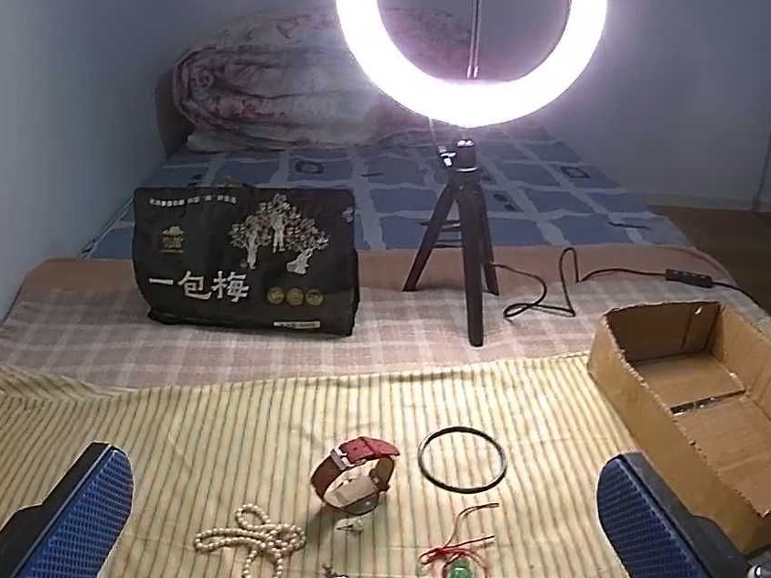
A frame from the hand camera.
Q: 7.7 in wide hole, the black printed bag near (248, 264) pass or not
Write 1 for yes and 0 for no.
A: 1
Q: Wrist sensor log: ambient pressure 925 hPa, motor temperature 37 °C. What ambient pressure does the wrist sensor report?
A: The reported ambient pressure is 925 hPa.
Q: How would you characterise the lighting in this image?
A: The ring light is overexposed to bright white, while the rest of the room is comparatively dim.
Q: How far back from the lens is the black printed bag near (248, 264) in inches?
A: 22.0 in
Q: Straight-line distance, the tripod near (473, 226) to the black printed bag near (248, 264) in inches?
A: 9.0 in
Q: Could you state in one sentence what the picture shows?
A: The picture shows a robot gripper's view of jewellery and accessories laid out on a bed, with a black bag, a cardboard box and an illuminated ring light behind them.
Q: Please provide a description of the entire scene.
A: A lit ring light on a black tripod stands on a bed covered with patterned and striped fabrics, beside a black printed bag and an open cardboard box. In the foreground lie a red-strapped watch, a dark ring-shaped item, a string of pearl-like beads and a green pendant on a red cord. Two blue textured gripper fingers are visible at the lower edges, and folded floral bedding rests at the back.
